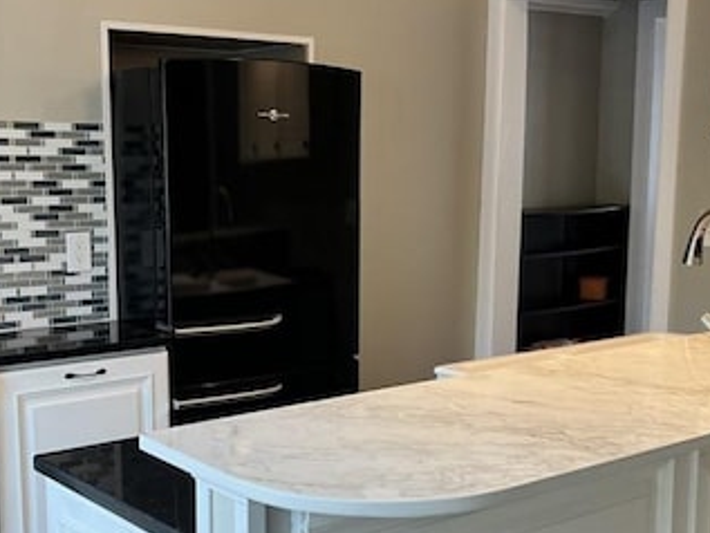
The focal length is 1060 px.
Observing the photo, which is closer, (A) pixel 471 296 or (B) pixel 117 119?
(B) pixel 117 119

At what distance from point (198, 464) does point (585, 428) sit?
22.0 inches

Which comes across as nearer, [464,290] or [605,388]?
[605,388]

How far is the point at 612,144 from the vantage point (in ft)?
19.9

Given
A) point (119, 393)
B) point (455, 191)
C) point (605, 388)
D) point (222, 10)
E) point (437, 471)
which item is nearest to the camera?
point (437, 471)

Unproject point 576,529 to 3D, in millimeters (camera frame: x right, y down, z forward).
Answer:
(317, 377, 1514)

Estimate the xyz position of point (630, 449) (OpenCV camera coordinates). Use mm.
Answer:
(360, 239, 1389)

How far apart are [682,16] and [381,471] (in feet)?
9.47

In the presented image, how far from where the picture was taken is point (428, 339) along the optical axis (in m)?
4.37

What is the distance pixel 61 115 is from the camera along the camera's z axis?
3302 mm

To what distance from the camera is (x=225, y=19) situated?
366 centimetres

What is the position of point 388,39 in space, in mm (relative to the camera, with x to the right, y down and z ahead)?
(126, -863, 4105)

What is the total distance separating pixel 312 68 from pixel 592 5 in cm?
295

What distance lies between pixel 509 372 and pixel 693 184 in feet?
6.89

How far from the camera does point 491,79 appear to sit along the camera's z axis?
4385 mm

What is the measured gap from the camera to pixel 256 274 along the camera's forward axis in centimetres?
327

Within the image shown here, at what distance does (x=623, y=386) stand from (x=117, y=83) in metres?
2.14

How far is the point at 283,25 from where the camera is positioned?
150 inches

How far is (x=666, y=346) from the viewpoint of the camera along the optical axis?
2.15 metres

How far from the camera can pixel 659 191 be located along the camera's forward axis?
12.5 feet

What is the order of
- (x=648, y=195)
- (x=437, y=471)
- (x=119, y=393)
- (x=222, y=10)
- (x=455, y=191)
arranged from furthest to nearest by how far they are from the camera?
(x=648, y=195) → (x=455, y=191) → (x=222, y=10) → (x=119, y=393) → (x=437, y=471)

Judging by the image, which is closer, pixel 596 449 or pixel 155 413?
pixel 596 449

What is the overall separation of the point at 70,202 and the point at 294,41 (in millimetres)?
1033
